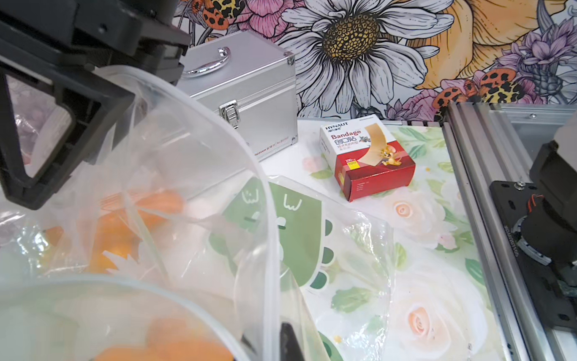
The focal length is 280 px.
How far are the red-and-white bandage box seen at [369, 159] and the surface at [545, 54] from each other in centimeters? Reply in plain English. The red-and-white bandage box seen at [369, 159] and the surface at [545, 54] sit about 37.8 cm from each other.
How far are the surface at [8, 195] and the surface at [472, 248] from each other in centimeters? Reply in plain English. The surface at [8, 195] and the surface at [472, 248] sit about 47.3 cm from each other.
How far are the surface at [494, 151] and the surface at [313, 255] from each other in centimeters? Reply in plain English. The surface at [494, 151] and the surface at [313, 255] sit about 37.5 cm from each other.
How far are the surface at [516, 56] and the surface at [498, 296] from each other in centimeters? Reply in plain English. The surface at [516, 56] and the surface at [498, 296] sit about 41.7 cm from each other.
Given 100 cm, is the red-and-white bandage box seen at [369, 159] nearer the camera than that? Yes
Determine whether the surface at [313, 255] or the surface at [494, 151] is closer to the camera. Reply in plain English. Weighing the surface at [313, 255] against the surface at [494, 151] for camera distance, the nearer is the surface at [313, 255].
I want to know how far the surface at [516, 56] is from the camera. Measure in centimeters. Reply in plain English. From where the picture was taken, the surface at [516, 56] is about 53.8 cm away.
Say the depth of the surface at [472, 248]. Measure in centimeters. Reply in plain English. From the lens, the surface at [472, 248] is about 39.8 cm away.
